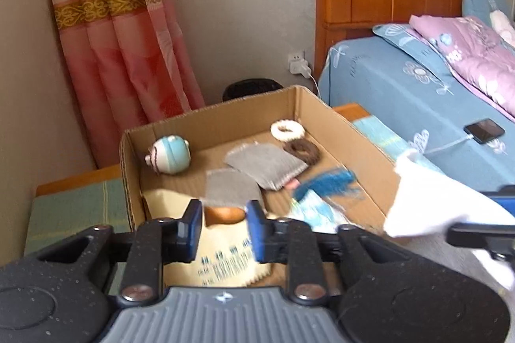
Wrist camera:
Turn this photo 90° to the right: does the white scrunchie @ (287, 130) end up above or below the round blue-and-white plush toy? Answer in JSON.
=> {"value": "below"}
Splitting the picture with one vertical line so the round blue-and-white plush toy and the white scrunchie @ (287, 130) land on different sides, which side gets the white scrunchie @ (287, 130): right or left? Answer in JSON.
=> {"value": "right"}
